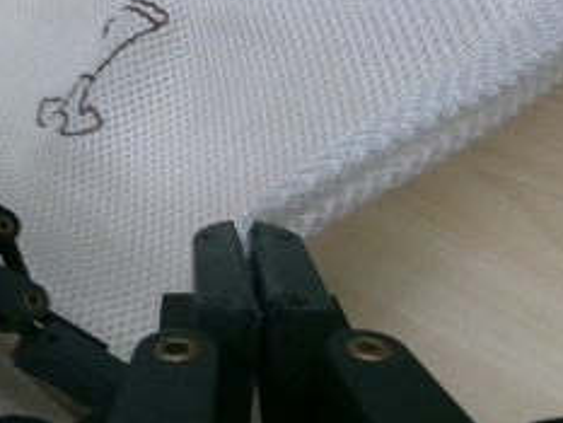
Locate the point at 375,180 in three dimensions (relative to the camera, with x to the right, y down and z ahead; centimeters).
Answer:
(2.3, -0.8, 13.8)

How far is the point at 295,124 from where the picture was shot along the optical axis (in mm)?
211

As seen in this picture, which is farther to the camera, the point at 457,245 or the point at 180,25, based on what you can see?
the point at 180,25

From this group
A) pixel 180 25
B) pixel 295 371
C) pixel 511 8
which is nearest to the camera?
pixel 295 371

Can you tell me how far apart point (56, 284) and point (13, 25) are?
0.540 feet

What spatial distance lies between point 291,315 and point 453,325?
0.428ft

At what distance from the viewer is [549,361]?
18.4cm

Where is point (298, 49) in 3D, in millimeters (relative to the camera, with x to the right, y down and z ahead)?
(6, -67, 223)

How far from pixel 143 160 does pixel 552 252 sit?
15.7 centimetres

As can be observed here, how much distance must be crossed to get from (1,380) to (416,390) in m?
0.15

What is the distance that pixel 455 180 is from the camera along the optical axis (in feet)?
0.73

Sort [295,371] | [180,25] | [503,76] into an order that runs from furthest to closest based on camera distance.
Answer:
[180,25], [503,76], [295,371]

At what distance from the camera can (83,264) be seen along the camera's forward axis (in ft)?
0.62

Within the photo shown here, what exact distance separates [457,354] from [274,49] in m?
0.14

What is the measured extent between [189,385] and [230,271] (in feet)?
0.09

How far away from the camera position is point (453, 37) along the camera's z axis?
20.4cm

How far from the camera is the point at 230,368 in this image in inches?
3.05

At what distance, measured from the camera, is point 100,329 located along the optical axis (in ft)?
0.57

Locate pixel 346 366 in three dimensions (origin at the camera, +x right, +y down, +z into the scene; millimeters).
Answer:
(8, 19, 67)

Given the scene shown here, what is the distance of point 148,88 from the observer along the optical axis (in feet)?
0.75

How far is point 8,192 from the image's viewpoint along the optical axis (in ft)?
0.68

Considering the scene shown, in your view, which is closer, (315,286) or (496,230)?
(315,286)

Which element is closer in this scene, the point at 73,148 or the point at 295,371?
the point at 295,371
